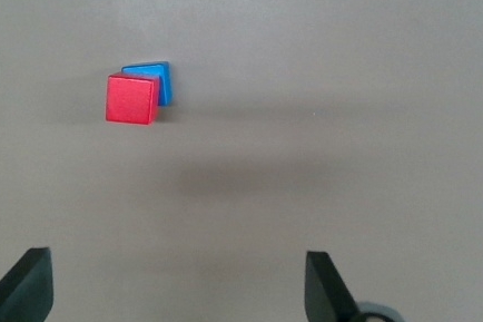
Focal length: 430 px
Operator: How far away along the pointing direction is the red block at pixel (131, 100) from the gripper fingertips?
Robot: 29.6 cm forward.
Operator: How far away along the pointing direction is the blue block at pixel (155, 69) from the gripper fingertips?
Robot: 34.9 cm forward.
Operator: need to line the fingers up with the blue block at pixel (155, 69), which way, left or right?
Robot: Left for the blue block at pixel (155, 69).
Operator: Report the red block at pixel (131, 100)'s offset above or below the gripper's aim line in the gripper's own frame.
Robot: About 2.8 cm up.
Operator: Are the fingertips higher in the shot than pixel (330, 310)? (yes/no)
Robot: Yes.
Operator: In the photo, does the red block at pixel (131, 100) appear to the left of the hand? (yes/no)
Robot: yes
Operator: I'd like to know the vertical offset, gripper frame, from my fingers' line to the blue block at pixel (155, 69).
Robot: 5.9 cm up in the tool frame.
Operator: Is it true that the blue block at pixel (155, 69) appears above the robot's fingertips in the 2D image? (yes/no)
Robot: Yes.
